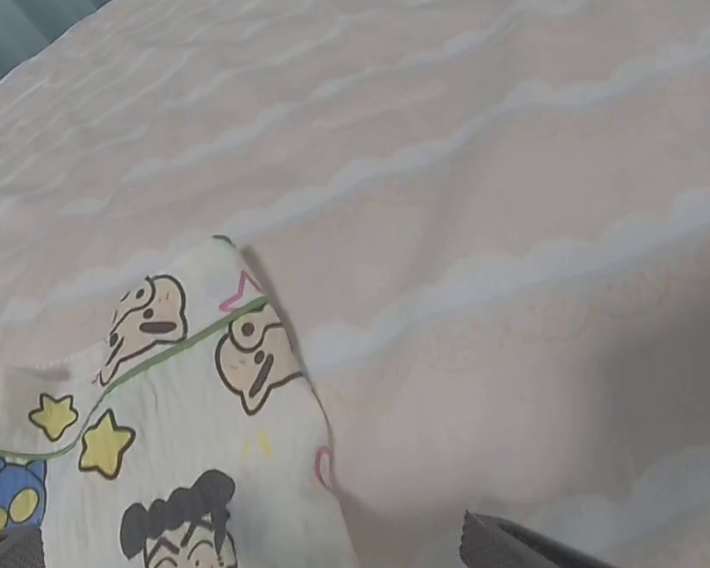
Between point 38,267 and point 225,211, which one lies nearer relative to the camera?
point 225,211

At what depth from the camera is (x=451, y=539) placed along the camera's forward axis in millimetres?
104

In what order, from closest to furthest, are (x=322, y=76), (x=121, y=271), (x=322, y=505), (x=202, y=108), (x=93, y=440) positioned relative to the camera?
(x=322, y=505) < (x=93, y=440) < (x=121, y=271) < (x=322, y=76) < (x=202, y=108)

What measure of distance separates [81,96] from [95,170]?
0.698 feet

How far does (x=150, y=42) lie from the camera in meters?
0.43

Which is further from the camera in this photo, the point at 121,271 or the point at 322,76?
the point at 322,76

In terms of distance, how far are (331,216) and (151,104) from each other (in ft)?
0.76

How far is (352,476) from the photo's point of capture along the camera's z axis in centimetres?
12.1

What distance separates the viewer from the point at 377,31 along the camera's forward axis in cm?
26.6

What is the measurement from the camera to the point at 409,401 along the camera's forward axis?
13.1cm

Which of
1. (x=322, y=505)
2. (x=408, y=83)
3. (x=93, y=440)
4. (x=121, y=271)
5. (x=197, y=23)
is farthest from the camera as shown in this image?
(x=197, y=23)

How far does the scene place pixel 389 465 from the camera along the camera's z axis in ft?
0.40

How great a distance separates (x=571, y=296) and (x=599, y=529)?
0.218 ft

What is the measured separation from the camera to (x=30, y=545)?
0.07 metres

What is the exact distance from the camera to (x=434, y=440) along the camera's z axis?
0.12 m

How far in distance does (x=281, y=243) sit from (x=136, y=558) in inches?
5.12

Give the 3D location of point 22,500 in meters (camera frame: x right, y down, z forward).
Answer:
(-0.121, 0.082, 0.125)

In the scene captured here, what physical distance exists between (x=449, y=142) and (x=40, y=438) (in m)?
0.21

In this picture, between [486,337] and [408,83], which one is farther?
[408,83]

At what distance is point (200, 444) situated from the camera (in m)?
0.14

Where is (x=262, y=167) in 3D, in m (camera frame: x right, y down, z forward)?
(-0.045, -0.059, 0.218)

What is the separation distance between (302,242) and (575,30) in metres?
0.18

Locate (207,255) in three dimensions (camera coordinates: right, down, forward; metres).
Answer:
(-0.060, -0.012, 0.178)
